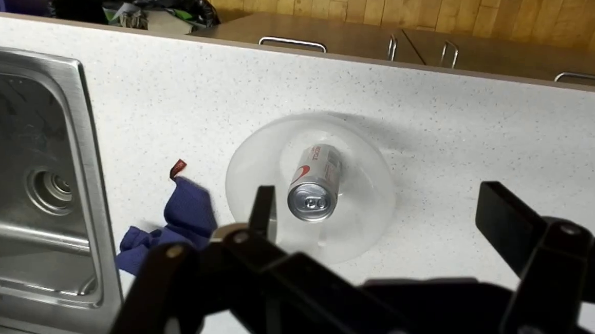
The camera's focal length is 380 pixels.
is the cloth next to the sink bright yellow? no, the cloth is dark blue.
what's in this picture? a silver can sits on a round translucent dish on a speckled white counter, with a blue cloth and a metal sink to the left and black gripper parts in front.
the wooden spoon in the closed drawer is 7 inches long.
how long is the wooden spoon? the wooden spoon is 7 inches long.
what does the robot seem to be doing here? it looks like the gripper is moving in to pick up the can or has just put it down on the round dish.
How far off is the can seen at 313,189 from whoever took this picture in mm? 416 mm
